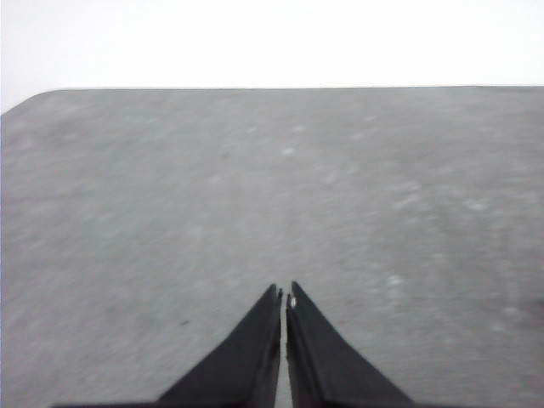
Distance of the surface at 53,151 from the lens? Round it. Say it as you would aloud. forty-seven centimetres
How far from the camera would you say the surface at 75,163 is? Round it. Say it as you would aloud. forty-five centimetres
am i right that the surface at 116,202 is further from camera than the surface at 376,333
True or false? true
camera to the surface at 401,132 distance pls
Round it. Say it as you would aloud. fifty-three centimetres
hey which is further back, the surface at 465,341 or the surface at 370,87 the surface at 370,87
